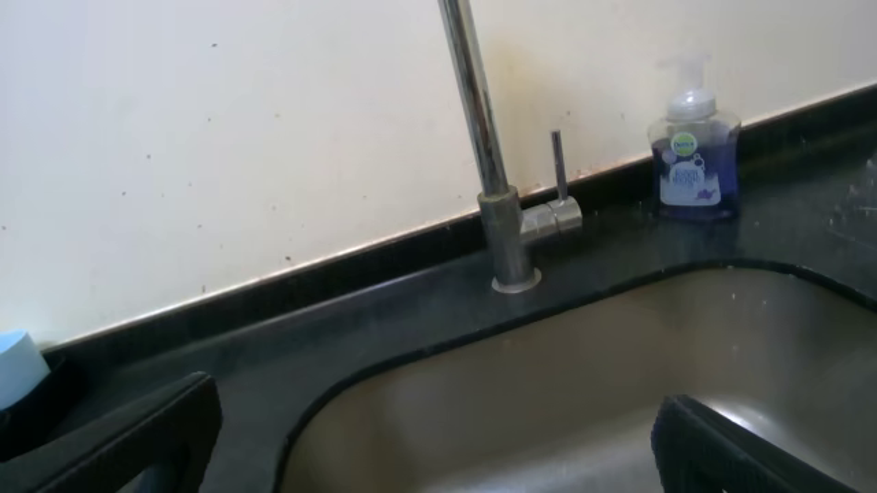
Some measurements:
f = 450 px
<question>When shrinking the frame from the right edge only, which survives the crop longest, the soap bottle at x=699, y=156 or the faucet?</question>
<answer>the faucet</answer>
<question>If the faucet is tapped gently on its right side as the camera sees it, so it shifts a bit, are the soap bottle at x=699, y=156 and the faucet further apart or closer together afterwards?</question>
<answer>further apart</answer>
